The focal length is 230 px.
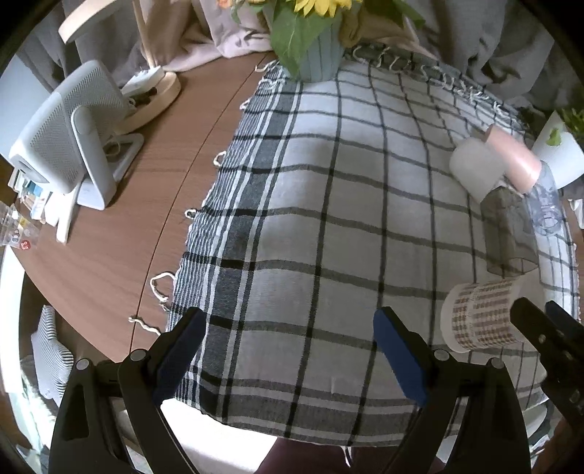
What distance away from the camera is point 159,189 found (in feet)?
0.802

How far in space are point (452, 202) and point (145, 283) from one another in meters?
0.364

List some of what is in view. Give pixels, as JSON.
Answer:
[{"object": "fan", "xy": [69, 135]}]

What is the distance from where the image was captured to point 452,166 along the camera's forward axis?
209mm

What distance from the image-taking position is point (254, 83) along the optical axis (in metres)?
0.309

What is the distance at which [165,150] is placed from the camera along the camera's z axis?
26.8cm

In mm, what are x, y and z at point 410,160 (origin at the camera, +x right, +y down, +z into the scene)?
(148, -107, 233)

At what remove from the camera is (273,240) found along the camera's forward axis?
208 millimetres

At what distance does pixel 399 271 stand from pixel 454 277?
6.9cm

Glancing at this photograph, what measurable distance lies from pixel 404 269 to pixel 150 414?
21.4 cm

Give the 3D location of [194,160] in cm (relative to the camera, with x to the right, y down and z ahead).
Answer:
(-12.2, -11.1, 25.4)

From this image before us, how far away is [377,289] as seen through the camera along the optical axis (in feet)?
0.619

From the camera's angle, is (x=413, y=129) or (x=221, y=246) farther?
(x=413, y=129)

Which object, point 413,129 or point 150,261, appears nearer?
point 150,261

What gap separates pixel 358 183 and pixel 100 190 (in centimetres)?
31.7

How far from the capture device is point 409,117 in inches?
10.32

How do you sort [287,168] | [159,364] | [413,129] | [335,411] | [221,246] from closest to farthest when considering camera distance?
[159,364]
[335,411]
[221,246]
[287,168]
[413,129]

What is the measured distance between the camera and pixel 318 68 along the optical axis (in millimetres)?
269
